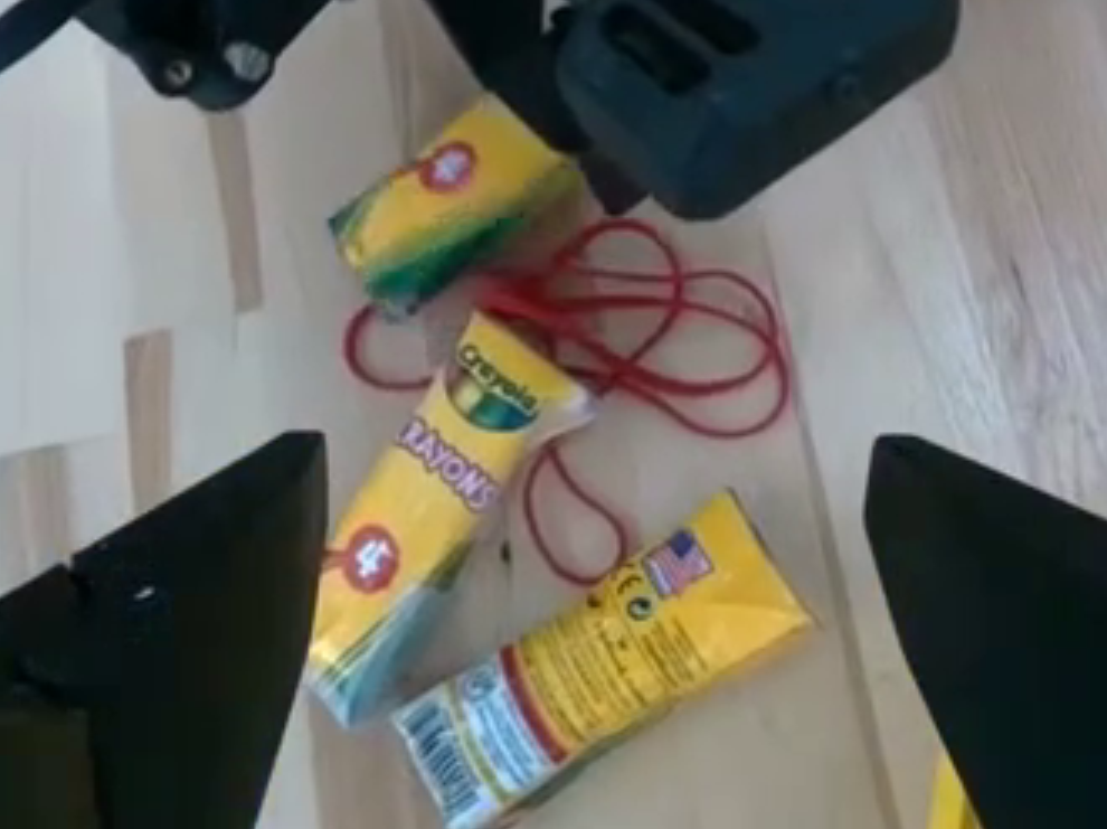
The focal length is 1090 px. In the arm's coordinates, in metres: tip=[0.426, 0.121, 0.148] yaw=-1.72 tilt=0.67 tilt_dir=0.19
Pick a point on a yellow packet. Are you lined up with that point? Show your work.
Yellow packet: at (692, 609)
Where the gripper would land if it went straight down: (703, 534)
Gap right in the picture ~ -0.003 m
Gap up in the picture ~ -0.016 m
Picture right, in the arm's axes = (cos(yaw), sin(yaw)) = (cos(-1.72), sin(-1.72)) = (-0.149, -0.989)
Picture up, in the arm's axes = (-sin(yaw), cos(yaw)) = (0.989, -0.149)
Move = gap right * picture right + gap up * picture up = -0.003 * (-0.149, -0.989) + (-0.016) * (0.989, -0.149) = (-0.015, 0.005) m
Goal = tip + move = (0.426, 0.121) + (-0.015, 0.005) = (0.411, 0.126) m
Length of the move = sqrt((-0.015)**2 + 0.005**2) = 0.016 m
Lined up (within 0.02 m)? 0.016 < 0.02, so yes
